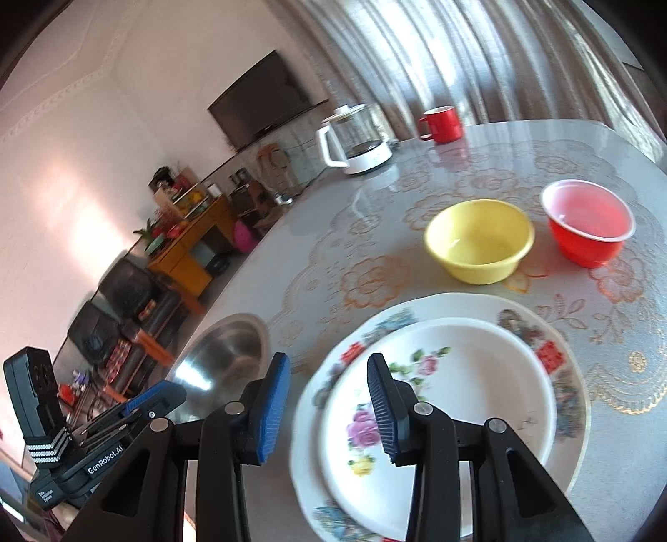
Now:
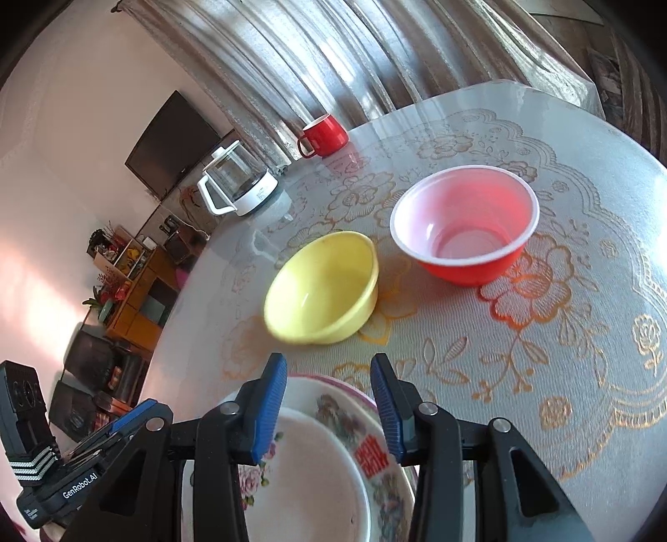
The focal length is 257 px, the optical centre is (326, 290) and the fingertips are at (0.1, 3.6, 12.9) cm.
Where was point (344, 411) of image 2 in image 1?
[526, 322]
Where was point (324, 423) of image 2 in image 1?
[505, 333]
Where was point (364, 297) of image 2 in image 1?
[523, 249]
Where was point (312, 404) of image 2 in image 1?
[492, 317]
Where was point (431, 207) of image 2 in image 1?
[564, 203]
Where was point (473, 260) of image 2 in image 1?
[608, 239]
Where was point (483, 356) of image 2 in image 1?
[595, 314]
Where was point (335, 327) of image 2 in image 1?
[498, 265]
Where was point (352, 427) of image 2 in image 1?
[531, 335]
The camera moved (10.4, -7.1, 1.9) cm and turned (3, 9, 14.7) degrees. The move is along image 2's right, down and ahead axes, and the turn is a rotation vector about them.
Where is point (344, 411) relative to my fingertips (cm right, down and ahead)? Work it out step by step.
In image 1: (526, 322)
Lens distortion: too large to triangulate
Depth ≈ 13.3 cm
Right of the camera ≈ 1.0 cm
Down from the camera ≈ 6.8 cm
Offset = (right, down, depth) - fingertips = (1.0, 6.8, 13.3) - (0.1, 3.6, 12.9) = (0.9, 3.2, 0.4) cm
Between the fingers? no
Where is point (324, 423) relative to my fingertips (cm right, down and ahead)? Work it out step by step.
In image 1: (505, 333)
Lens distortion: too large to triangulate
Depth ≈ 13.7 cm
Right of the camera ≈ -0.1 cm
Down from the camera ≈ 7.8 cm
Offset = (right, down, depth) - fingertips = (-0.1, 7.8, 13.7) - (0.1, 3.6, 12.9) = (-0.2, 4.2, 0.8) cm
Between the fingers? no
